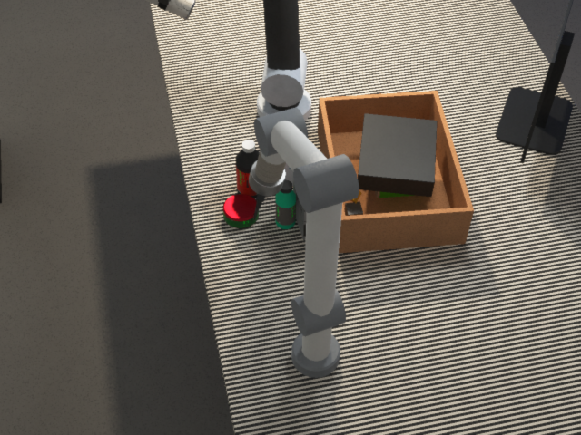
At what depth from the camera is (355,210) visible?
2.069 m

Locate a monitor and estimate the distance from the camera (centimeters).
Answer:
(548, 116), 232.4 centimeters

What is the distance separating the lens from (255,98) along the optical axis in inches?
93.39

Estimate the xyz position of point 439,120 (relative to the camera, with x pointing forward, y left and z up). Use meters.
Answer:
(2.170, -0.368, 0.238)

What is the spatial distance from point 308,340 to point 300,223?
1.207ft

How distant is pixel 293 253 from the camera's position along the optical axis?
6.680 ft

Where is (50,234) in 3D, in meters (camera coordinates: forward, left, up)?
(3.000, 0.818, -0.057)

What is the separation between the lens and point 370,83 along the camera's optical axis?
2414 millimetres

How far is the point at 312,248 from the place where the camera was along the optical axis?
153.5 cm

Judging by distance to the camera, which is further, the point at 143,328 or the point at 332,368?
the point at 143,328

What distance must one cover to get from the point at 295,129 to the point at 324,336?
16.52 inches

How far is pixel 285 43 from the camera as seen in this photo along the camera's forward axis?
212.3cm

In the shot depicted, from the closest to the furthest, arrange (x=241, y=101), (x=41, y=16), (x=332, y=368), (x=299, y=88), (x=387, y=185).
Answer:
(x=332, y=368), (x=387, y=185), (x=299, y=88), (x=241, y=101), (x=41, y=16)

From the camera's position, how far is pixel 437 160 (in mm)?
2226

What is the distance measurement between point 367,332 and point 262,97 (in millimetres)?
745

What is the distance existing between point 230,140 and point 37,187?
1148mm

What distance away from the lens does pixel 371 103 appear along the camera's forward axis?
2.218 meters

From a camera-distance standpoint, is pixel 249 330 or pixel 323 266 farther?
pixel 249 330

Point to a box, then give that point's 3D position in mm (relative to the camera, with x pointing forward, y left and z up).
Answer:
(398, 155), at (2054, -251, 145)
